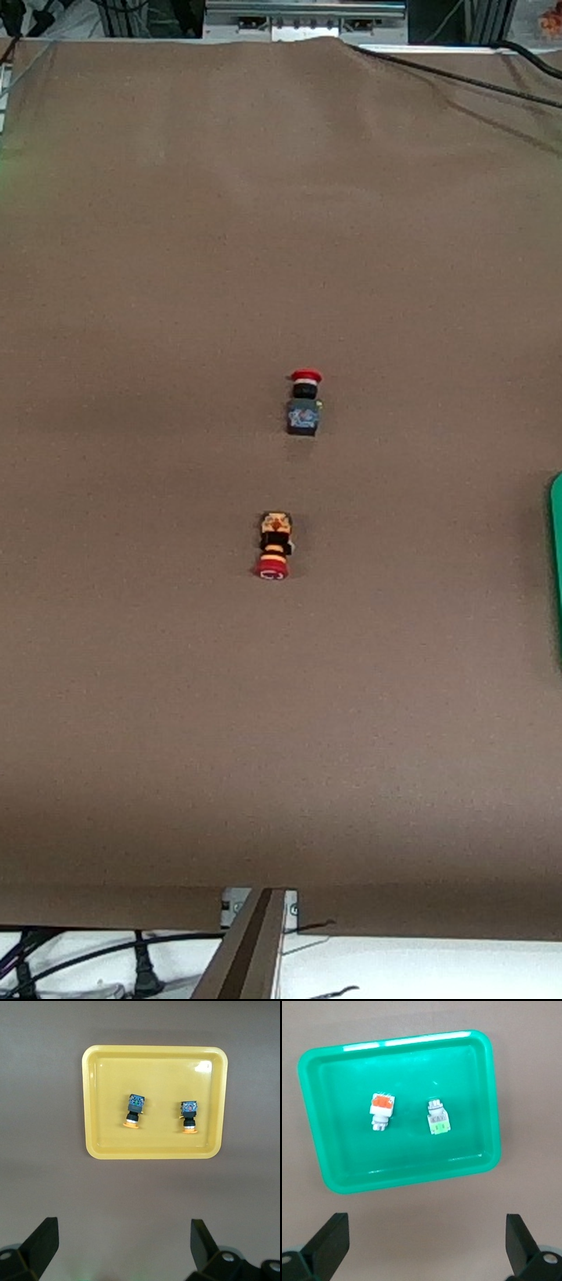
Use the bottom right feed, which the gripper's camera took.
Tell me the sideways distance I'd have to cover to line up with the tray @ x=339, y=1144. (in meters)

Something like 0.188 m left.

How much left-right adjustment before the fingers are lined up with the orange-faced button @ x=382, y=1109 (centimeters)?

Around 9.9 cm left.

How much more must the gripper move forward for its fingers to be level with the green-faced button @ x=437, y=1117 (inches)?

About 12.6 in, forward only.

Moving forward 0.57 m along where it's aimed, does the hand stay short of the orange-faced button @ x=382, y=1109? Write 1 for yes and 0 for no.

0

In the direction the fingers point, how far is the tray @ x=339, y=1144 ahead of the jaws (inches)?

Estimated 13.1 in.

